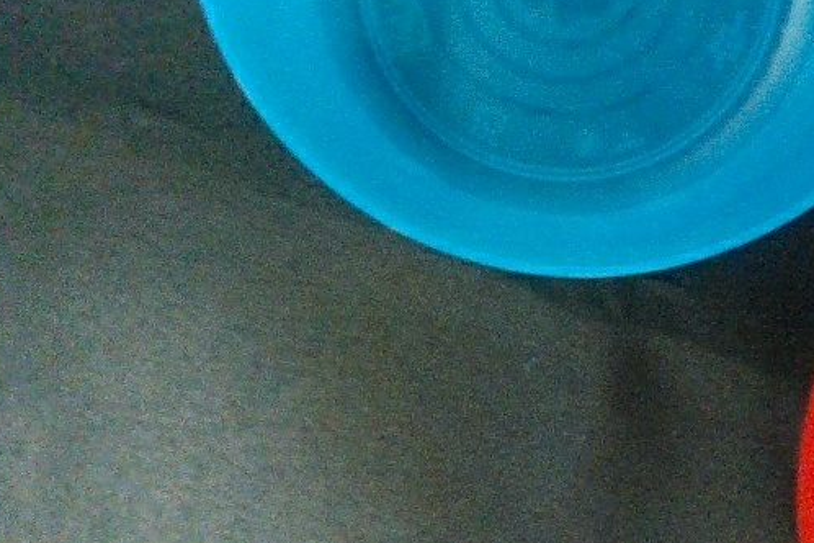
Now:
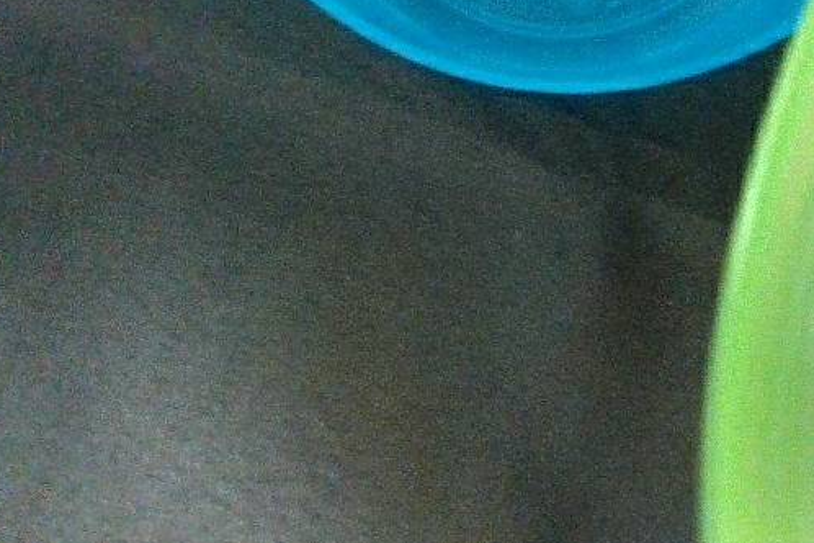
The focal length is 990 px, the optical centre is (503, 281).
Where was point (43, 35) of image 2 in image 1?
[68, 180]
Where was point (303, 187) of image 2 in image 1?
[321, 324]
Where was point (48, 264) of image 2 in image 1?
[75, 401]
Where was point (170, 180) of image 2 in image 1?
[193, 319]
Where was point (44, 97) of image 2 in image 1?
[70, 240]
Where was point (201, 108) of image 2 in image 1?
[223, 249]
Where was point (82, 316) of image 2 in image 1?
[109, 451]
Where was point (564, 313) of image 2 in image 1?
[573, 442]
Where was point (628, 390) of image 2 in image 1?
[636, 516]
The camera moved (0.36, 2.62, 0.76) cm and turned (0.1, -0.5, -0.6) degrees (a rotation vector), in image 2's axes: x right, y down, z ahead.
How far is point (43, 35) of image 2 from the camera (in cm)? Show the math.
Match in image 1: (68, 180)
Lens distortion: small
Without the rotation = (68, 180) rotated by (-0.1, 0.5, 0.6) degrees = (79, 178)
Parallax in y = 178 − 35 = 143 px
Pixels from centre = 178 − 281 = -103 px
Depth = (focal length × move down − pixels from centre × move ahead) ÷ parallax = (990 × 2.62 − (-103) × 0.76) ÷ 143 = (2593.8 − (-78.28)) ÷ 143 = 2672.08 ÷ 143 = 18.7 cm
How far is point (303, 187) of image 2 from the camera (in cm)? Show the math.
Match in image 1: (321, 324)
Lens distortion: small
Without the rotation = (321, 324) rotated by (-0.1, 0.5, 0.6) degrees = (329, 324)
Parallax in y = 324 − 187 = 137 px
Pixels from centre = 324 − 281 = 43 px
Depth = (focal length × move down − pixels from centre × move ahead) ÷ parallax = (990 × 2.62 − 43 × 0.76) ÷ 137 = (2593.8 − 32.68) ÷ 137 = 2561.12 ÷ 137 = 18.7 cm
